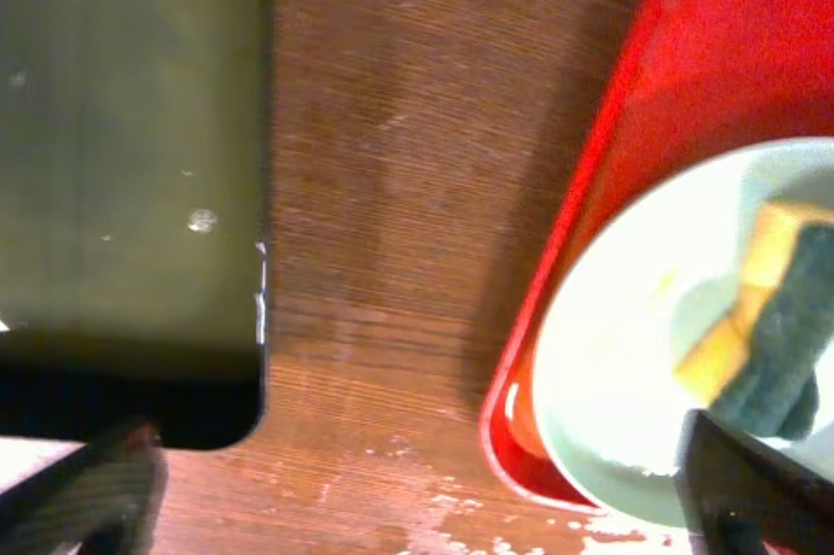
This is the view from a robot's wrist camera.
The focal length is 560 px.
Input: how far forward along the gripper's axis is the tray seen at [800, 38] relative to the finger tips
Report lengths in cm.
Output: 14.4 cm
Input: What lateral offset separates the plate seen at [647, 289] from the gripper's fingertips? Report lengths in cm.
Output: 9.5 cm right
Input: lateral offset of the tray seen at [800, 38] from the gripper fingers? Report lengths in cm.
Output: 13.7 cm right
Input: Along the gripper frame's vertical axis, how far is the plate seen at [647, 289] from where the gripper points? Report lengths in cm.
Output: 4.9 cm down
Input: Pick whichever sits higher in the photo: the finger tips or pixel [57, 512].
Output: the finger tips
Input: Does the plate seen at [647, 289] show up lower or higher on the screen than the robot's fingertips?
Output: higher
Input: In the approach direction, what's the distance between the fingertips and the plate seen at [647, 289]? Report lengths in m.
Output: 0.134 m
